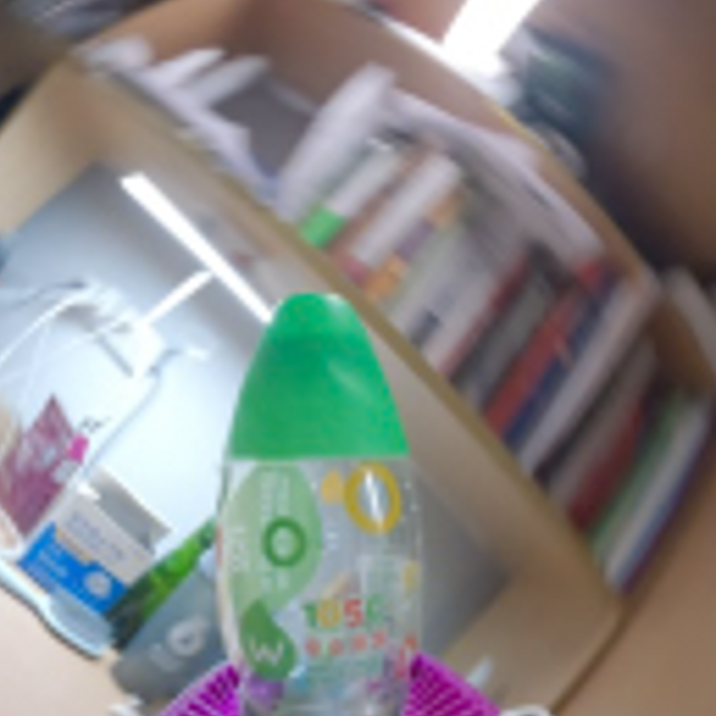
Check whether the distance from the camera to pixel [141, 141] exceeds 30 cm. yes
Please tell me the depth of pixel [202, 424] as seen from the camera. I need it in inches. 29.6 in
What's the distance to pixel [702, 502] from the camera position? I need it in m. 0.513 m
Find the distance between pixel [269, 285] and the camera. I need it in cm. 52.7 cm
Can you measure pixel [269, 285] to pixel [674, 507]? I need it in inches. 22.2 in
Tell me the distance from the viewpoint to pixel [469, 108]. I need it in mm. 598 mm
